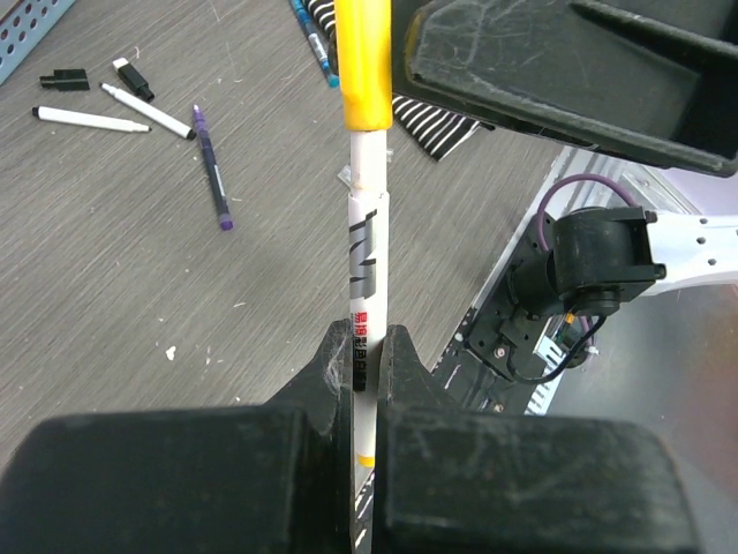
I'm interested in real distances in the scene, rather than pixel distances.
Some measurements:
range the spot at column 547, row 98 to the spot at column 95, row 80 - 42cm
the spot at column 391, row 284 distance to camera - 44cm
range to the spot at column 656, row 109 - 10cm
range to the spot at column 524, row 261 - 48cm
the spot at column 547, row 98 depth - 9cm
the spot at column 95, row 80 depth - 38cm
the spot at column 585, row 272 depth estimate - 36cm
3D dist the spot at column 585, row 272 to the spot at column 524, row 261 - 12cm
